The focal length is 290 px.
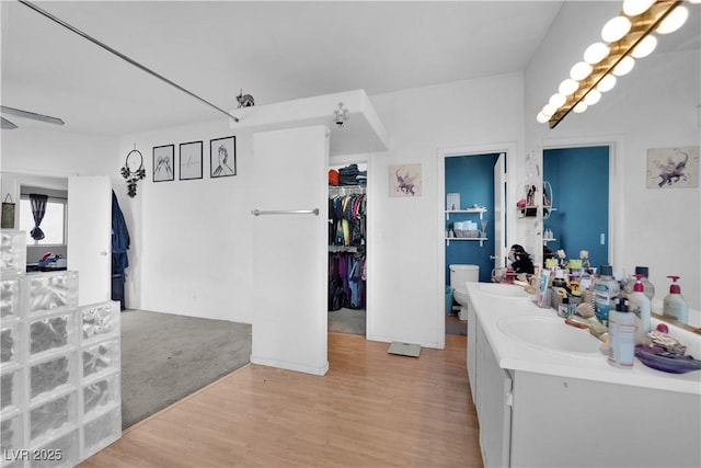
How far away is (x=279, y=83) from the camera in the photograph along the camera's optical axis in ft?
9.14

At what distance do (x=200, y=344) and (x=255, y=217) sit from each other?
4.91 ft

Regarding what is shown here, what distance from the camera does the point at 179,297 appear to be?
3.96 m

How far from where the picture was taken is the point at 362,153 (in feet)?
10.1

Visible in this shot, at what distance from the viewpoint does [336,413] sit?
179 centimetres

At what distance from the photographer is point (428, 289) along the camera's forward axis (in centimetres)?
286

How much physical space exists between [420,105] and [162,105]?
290 cm

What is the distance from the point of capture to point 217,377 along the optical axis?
227 centimetres

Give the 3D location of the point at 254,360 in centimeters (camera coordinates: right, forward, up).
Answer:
(-84, 251, -110)

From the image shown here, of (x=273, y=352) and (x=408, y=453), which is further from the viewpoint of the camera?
(x=273, y=352)

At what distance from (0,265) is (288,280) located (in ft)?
5.06

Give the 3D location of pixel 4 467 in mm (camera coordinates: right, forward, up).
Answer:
(-1414, 1176, -955)

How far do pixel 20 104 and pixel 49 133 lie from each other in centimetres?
75

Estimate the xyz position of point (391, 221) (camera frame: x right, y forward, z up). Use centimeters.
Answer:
(43, 299, 13)

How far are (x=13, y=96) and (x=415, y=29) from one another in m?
4.08

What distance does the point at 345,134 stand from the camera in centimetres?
251

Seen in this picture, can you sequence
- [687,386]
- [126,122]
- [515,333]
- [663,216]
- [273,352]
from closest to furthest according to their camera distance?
[687,386] < [663,216] < [515,333] < [273,352] < [126,122]

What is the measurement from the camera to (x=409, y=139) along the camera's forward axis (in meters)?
2.93

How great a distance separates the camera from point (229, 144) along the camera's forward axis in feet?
12.1

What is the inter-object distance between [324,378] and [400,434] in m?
0.79

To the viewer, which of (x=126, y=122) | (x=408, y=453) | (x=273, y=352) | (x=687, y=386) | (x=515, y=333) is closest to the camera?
(x=687, y=386)

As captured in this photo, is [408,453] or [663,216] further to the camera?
[408,453]

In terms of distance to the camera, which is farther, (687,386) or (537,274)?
(537,274)
